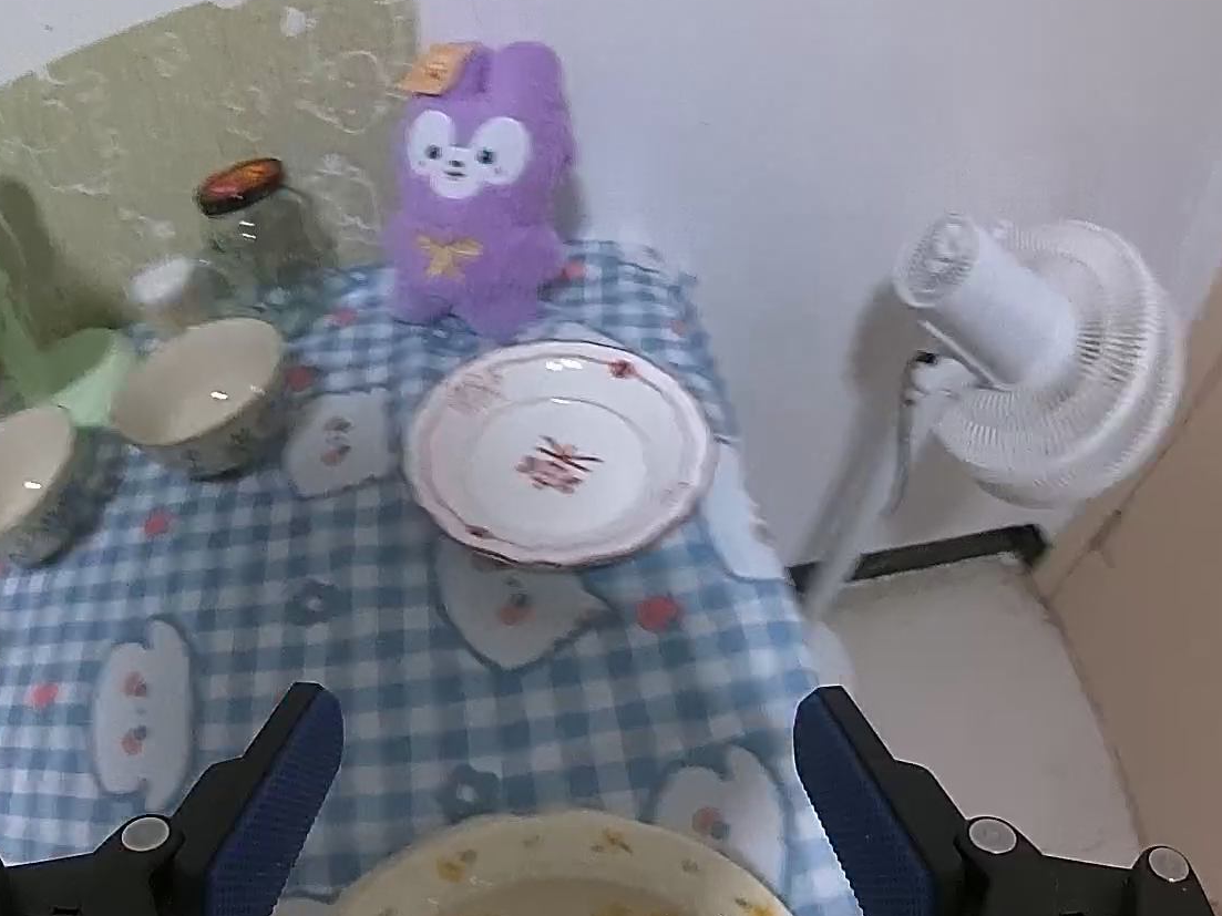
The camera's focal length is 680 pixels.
**Which half of the picture would contain the white floor fan, right or left, after a flip that keeps the left and right edges where they are?**
right

**Is the white floor fan most distant from the right or left edge of the photo?**
left

